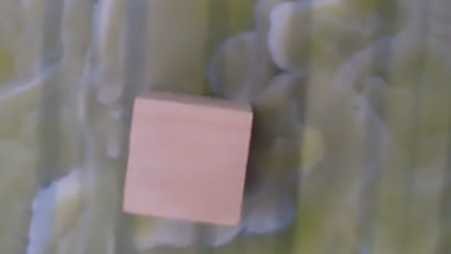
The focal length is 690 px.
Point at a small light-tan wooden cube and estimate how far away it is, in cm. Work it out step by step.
Position in the image: (191, 130)
Opposite edges: (180, 219), (194, 96)
Apparent size = sqrt((194 - 180)^2 + (219 - 96)^2) = 124 px
Real size: about 5.3 cm
Distance = focal length * real size / apparent size = 690 * 5.3 / 124 = 29.5 cm
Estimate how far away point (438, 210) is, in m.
0.342
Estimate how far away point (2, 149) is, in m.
0.341
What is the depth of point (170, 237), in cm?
34.5
